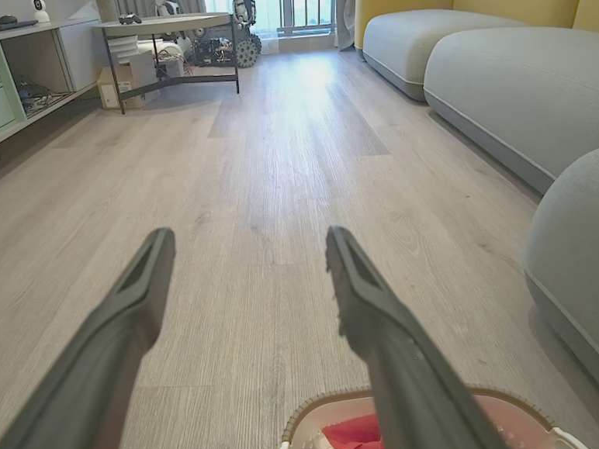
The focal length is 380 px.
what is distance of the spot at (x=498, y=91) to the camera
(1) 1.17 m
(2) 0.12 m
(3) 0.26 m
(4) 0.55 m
1
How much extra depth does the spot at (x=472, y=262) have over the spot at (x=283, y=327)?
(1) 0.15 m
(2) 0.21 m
1
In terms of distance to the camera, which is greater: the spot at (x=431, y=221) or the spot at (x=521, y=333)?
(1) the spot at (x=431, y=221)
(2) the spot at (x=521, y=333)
1
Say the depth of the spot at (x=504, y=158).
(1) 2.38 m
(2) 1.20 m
2
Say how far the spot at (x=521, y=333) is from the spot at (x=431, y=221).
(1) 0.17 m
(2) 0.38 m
2
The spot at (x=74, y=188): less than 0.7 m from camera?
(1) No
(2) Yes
1
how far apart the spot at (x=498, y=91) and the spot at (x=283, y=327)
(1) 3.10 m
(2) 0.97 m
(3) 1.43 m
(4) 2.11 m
2
